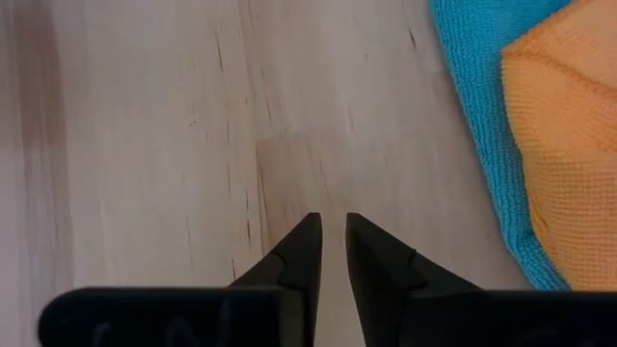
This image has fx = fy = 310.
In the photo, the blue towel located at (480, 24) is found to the right of the gripper.
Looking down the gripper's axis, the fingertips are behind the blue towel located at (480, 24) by 6cm.
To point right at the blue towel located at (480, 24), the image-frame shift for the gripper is up.
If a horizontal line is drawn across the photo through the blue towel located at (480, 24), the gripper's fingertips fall below it.
